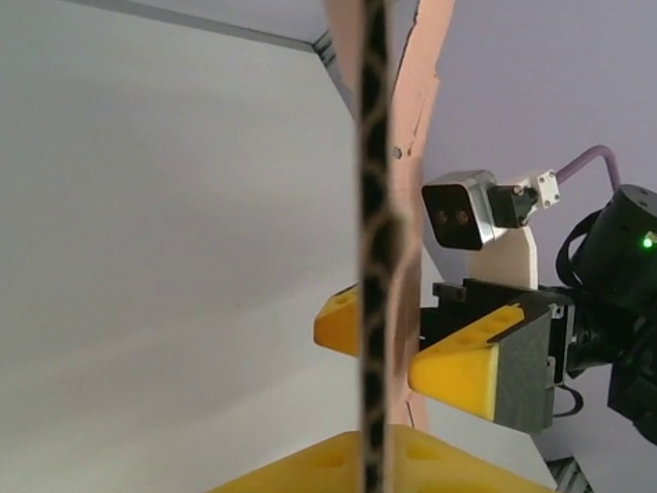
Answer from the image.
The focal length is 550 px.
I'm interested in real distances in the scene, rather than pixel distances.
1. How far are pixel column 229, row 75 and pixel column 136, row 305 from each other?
Approximately 34.1 cm
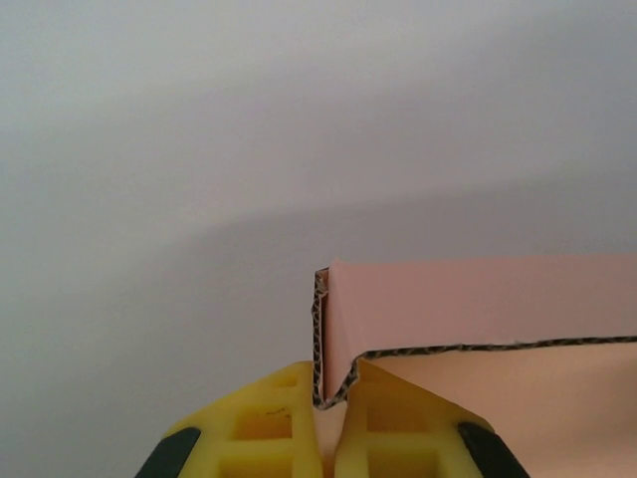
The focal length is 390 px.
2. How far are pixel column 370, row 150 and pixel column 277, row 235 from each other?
Approximately 6.6 cm
